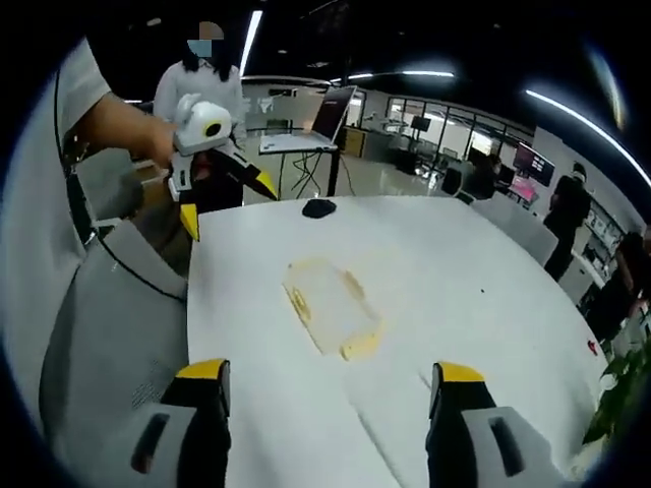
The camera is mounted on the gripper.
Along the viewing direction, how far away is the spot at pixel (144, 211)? around 36.9 in
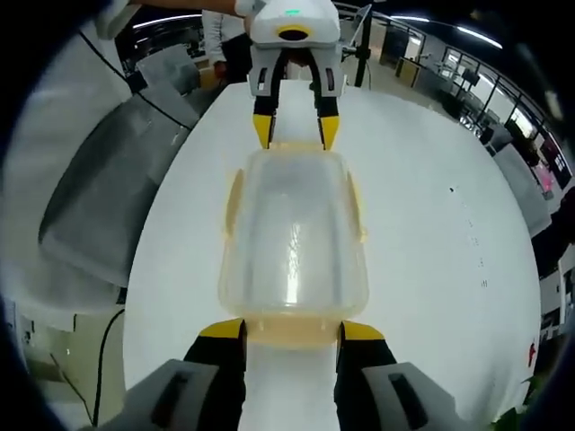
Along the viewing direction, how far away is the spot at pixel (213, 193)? around 10.7 in
